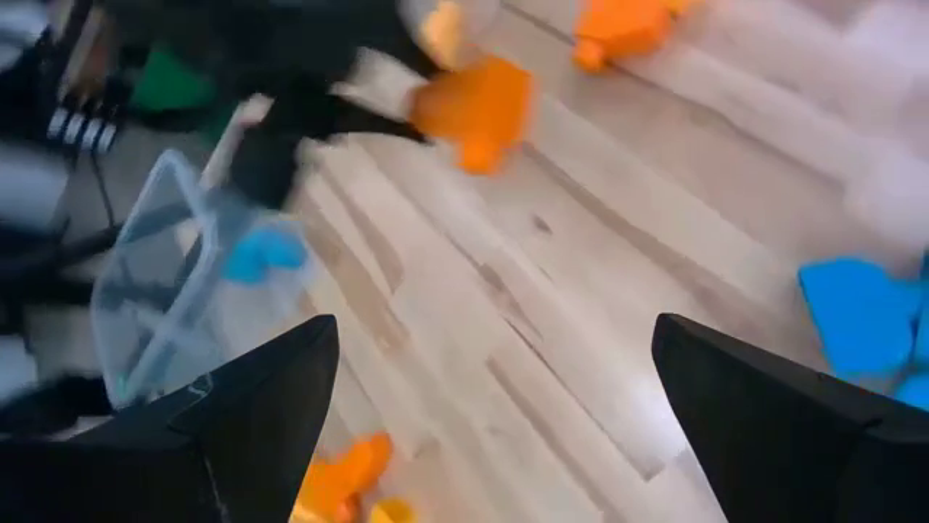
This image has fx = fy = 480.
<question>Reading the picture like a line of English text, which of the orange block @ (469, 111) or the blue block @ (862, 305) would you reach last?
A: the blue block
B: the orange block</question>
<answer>A</answer>
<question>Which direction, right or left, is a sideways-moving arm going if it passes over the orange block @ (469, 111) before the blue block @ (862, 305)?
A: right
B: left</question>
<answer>A</answer>
